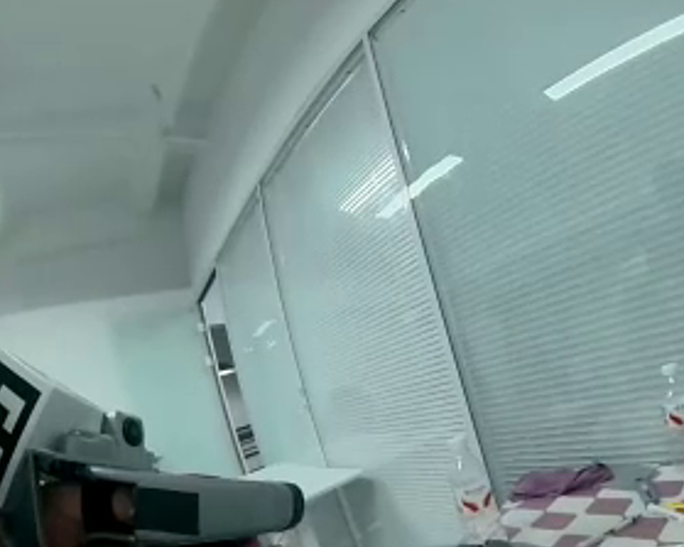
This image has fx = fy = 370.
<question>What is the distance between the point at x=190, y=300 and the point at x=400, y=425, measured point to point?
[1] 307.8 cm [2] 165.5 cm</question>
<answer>[1]</answer>
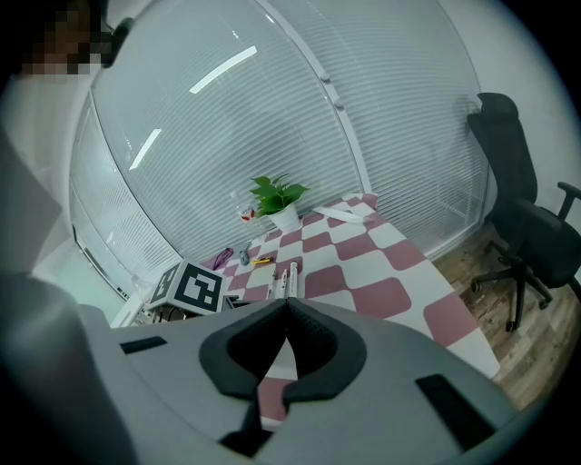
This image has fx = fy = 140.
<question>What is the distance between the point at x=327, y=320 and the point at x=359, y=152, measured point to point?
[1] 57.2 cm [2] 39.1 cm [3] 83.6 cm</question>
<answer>[1]</answer>
